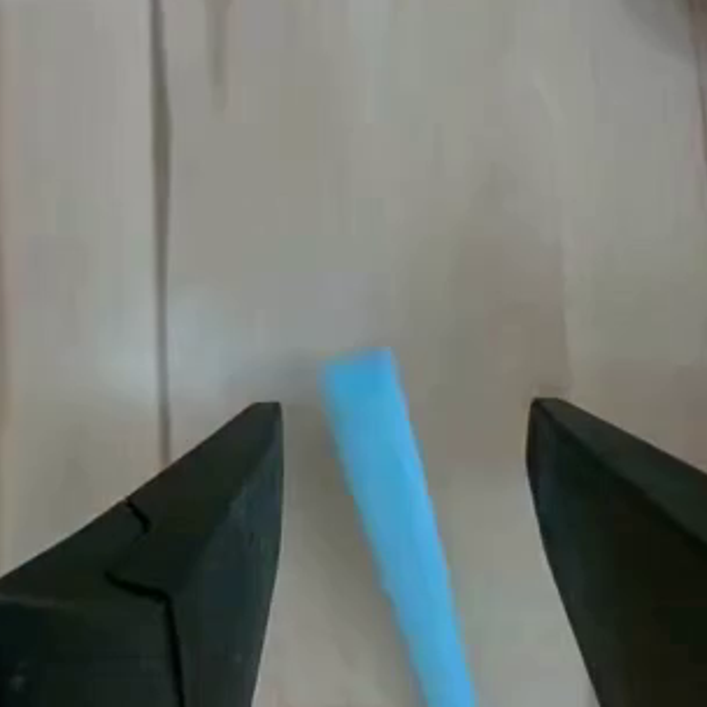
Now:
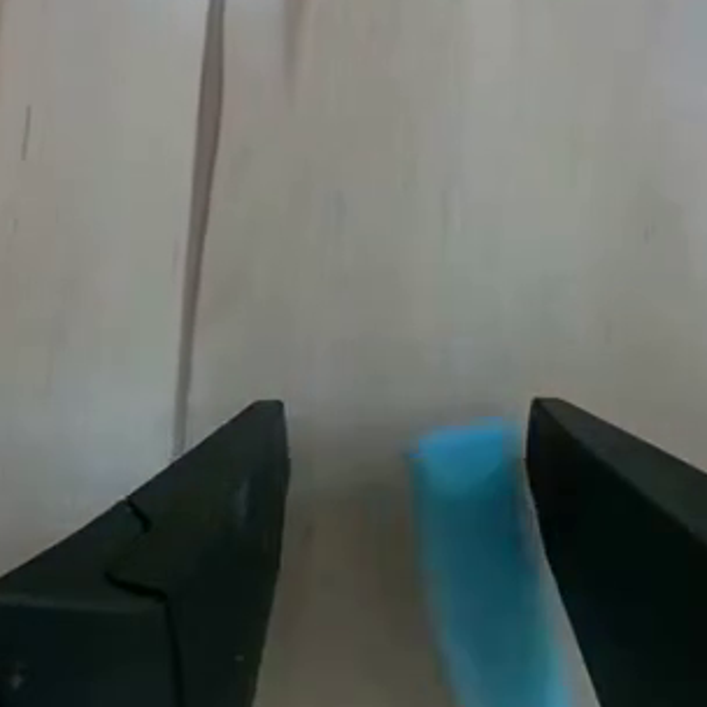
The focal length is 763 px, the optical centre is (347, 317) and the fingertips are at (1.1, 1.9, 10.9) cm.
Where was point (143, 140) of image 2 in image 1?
[113, 160]
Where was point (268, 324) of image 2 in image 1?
[220, 296]
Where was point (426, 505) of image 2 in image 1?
[340, 421]
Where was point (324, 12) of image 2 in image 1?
[240, 42]
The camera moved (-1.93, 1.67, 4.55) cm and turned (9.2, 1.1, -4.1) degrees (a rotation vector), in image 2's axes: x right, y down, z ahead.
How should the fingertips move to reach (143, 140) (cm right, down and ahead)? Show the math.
Match in image 1: (113, 160)
Lens distortion: small
Corrected for the turn = (113, 160) rotated by (-9.2, -1.1, 4.1) degrees = (109, 268)
Disparity in y = 268 - 140 = 128 px
Pixels from centre = 268 - 317 = -49 px
Depth = (focal length * move down - pixels from centre * move ahead) / disparity = (763 * 1.67 - (-49) * 4.55) / 128 = (1274.21 - (-222.95)) / 128 = 1497.16 / 128 = 11.7 cm
Right of the camera = (x - centre x) * depth / focal length = (143 - 347) * 11.7 / 763 = -3.1 cm
Down from the camera = (y - centre y) * depth / focal length = (140 - 317) * 11.7 / 763 = -2.7 cm
From the fingertips = (right, down, depth) - fingertips = (-3.1, -2.7, 11.7) - (1.1, 1.9, 10.9) = (-4.2, -4.6, 0.8) cm
Between the fingers? no
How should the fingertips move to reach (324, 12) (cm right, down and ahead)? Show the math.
Match in image 1: (240, 42)
Lens distortion: small
Corrected for the turn = (240, 42) rotated by (-9.2, -1.1, 4.1) degrees = (245, 166)
Disparity in y = 166 - 12 = 154 px
Pixels from centre = 166 - 317 = -151 px
Depth = (focal length * move down - pixels from centre * move ahead) / disparity = (763 * 1.67 - (-151) * 4.55) / 154 = (1274.21 - (-687.05)) / 154 = 1961.26 / 154 = 12.7 cm
Right of the camera = (x - centre x) * depth / focal length = (324 - 347) * 12.7 / 763 = -0.4 cm
Down from the camera = (y - centre y) * depth / focal length = (12 - 317) * 12.7 / 763 = -5.1 cm
From the fingertips = (right, down, depth) - fingertips = (-0.4, -5.1, 12.7) - (1.1, 1.9, 10.9) = (-1.5, -7.0, 1.8) cm
Between the fingers? no
